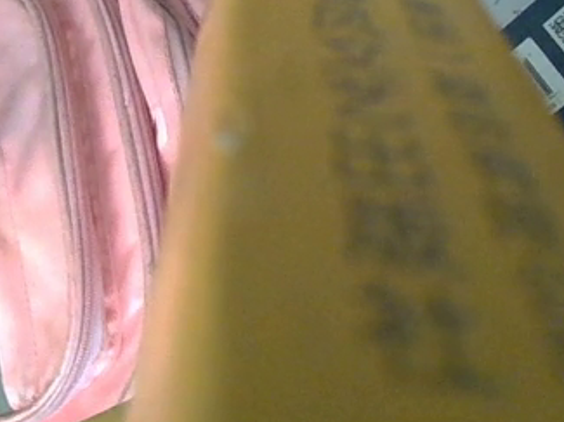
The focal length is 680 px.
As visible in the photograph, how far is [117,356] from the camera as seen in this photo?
0.962 feet

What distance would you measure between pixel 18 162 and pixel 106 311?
0.272 ft

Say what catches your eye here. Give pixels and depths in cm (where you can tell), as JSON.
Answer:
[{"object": "yellow book", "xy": [396, 256]}, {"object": "bag", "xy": [51, 204], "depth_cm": 30.4}]

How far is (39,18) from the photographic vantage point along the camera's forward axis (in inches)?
12.59

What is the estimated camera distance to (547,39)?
0.24 meters

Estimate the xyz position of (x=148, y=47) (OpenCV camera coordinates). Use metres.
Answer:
(-0.058, -0.071, 0.289)

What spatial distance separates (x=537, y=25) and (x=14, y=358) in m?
0.26

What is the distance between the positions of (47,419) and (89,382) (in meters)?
0.03

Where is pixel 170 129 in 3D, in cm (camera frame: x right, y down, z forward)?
(-4.7, -3.5, 28.6)

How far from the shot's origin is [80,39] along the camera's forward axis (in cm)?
32.4

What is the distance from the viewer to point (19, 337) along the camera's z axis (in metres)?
0.30

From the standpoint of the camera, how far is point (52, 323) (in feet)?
0.97

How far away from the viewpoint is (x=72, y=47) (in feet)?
1.06

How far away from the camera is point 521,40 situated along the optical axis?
0.25 metres
